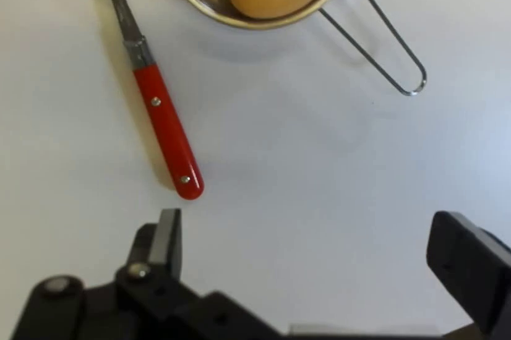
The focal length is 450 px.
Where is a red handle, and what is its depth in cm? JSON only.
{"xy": [172, 140], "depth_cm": 26.4}
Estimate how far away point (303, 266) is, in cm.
31.1
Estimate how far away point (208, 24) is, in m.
0.25
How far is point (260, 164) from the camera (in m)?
0.28
